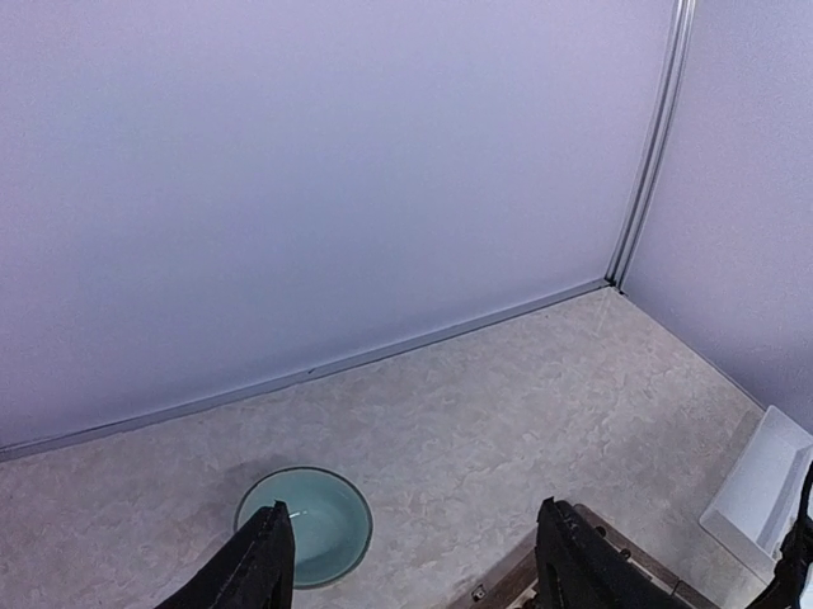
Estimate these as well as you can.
1. Measured only along the gripper's pointing direction, how far away from the fingertips is the bowl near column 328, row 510? In inches, please.
Around 7.9 in
2. does the tool need to go right to center on the bowl
No
